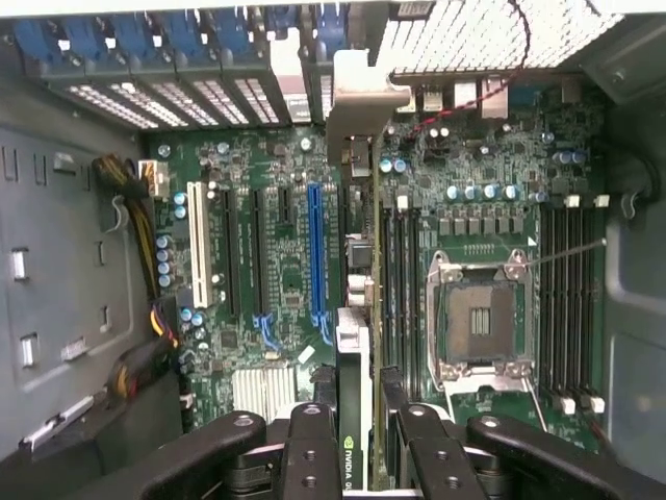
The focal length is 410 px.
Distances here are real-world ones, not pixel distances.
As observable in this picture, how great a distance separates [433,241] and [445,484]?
0.230 m

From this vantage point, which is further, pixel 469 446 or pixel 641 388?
pixel 641 388

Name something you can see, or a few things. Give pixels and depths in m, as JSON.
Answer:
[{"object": "gpu", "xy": [353, 416], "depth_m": 0.138}, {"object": "CPU socket", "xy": [479, 323], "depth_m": 0.297}]

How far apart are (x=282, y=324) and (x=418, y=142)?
0.532 feet

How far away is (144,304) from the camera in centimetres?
28.7

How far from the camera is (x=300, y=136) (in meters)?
0.290

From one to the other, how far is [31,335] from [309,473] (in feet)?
0.549

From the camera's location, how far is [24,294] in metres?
0.179

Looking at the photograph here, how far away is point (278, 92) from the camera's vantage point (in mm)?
215

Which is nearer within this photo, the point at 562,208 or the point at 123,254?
the point at 123,254

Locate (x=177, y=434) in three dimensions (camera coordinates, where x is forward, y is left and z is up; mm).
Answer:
(281, 106, -124)

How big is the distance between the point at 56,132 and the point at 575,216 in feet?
1.061

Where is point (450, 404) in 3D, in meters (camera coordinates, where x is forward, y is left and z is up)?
(0.287, -0.083, -0.105)

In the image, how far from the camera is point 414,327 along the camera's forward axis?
0.972 ft

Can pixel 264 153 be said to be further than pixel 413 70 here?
Yes

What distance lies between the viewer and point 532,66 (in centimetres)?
24.4

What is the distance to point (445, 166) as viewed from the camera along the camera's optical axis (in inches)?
11.43

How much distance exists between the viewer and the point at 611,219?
11.35 inches
